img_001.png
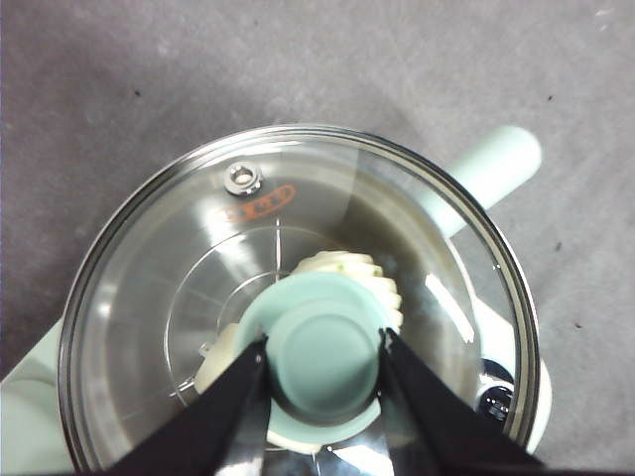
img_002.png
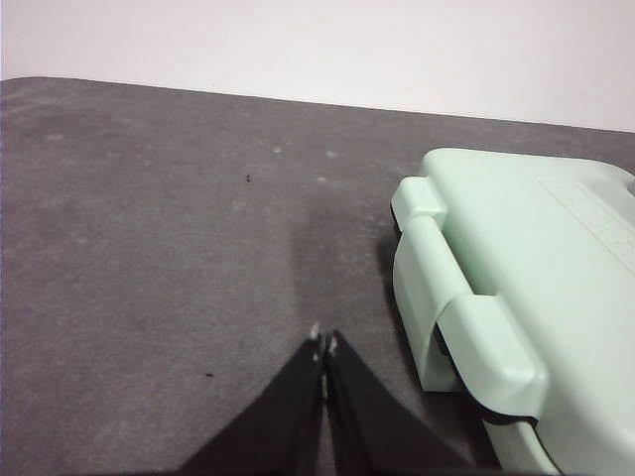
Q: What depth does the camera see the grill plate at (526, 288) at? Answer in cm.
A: 20.8
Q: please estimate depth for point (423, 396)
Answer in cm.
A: 25.3
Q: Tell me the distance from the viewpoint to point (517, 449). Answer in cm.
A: 18.8
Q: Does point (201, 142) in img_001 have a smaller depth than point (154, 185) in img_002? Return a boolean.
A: True
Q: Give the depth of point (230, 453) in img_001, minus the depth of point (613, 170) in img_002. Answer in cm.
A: -25.6
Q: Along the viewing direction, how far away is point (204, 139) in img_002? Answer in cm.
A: 51.9
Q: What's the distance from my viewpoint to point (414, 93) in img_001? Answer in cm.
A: 36.0
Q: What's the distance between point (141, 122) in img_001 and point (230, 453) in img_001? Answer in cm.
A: 28.7
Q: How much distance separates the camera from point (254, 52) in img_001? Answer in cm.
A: 34.3
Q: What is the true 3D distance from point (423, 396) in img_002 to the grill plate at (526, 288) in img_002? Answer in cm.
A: 8.8
